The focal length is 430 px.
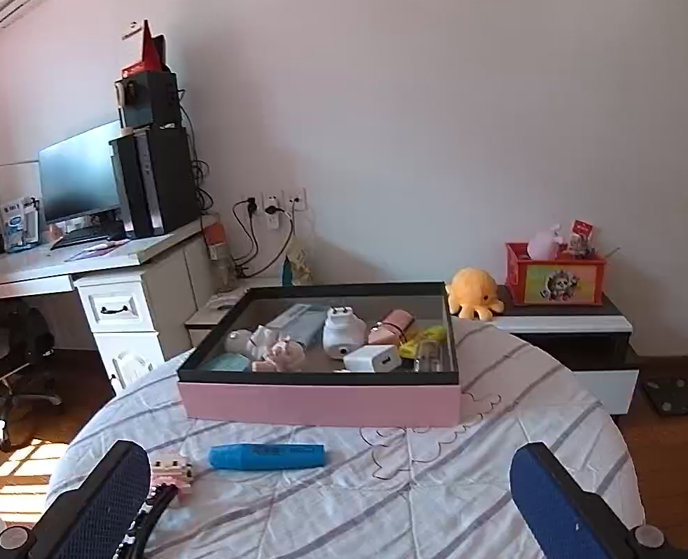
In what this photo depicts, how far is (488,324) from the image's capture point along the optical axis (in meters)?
0.561

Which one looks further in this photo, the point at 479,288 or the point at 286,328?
the point at 479,288

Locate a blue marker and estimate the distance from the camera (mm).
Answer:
[266,455], 344 mm

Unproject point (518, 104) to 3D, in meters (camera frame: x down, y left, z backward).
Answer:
(-0.629, -0.613, -1.349)

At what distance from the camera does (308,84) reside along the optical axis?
57.29 inches

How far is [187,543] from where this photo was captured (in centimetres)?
26.0

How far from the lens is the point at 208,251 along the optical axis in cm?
157.1

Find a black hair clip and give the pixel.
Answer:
(138, 539)

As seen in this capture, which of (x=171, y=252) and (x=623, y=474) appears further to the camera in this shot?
(x=171, y=252)

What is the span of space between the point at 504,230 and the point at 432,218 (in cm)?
27.0

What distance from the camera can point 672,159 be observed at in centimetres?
126.7

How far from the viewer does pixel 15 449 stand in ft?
4.488

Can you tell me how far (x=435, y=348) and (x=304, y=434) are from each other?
0.511 ft

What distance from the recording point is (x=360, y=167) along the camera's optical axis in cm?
152.1

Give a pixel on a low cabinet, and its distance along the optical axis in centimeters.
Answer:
[567, 335], 117.5 centimeters

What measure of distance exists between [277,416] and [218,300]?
3.877 ft

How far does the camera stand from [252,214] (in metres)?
1.627

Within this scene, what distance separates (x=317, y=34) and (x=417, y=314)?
4.091 feet

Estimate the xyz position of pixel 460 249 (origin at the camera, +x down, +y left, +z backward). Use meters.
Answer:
(-0.114, -0.427, -1.549)

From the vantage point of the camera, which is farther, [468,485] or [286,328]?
[286,328]
